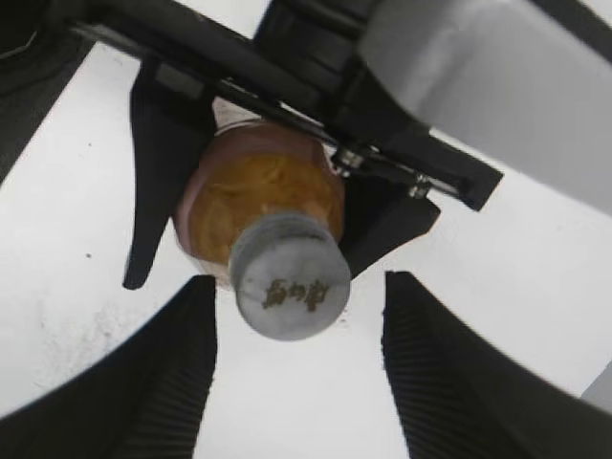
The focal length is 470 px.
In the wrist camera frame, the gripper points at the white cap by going up.
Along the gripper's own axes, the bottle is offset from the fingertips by 0.01 m to the left, 0.02 m up and 0.00 m back.
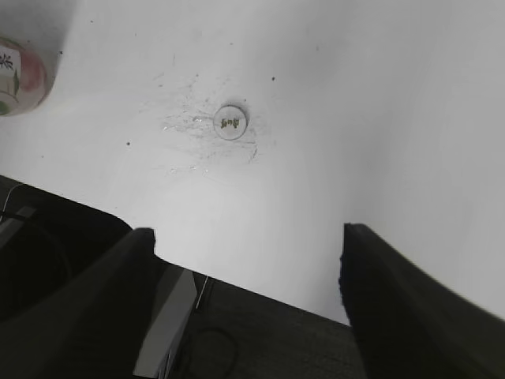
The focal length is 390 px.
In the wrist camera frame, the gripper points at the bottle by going up.
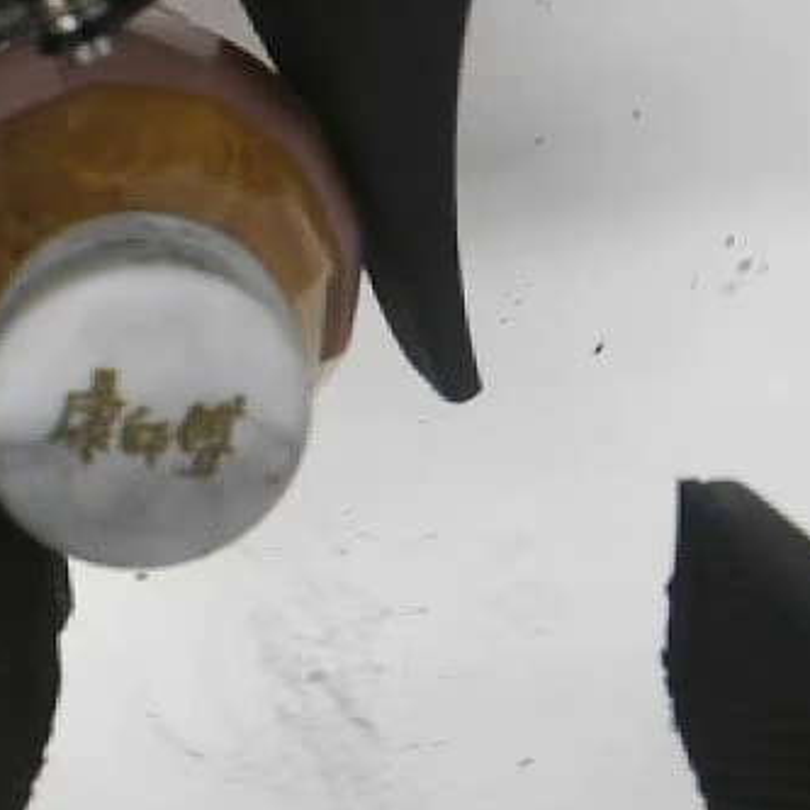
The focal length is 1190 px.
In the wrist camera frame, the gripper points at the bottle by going up.
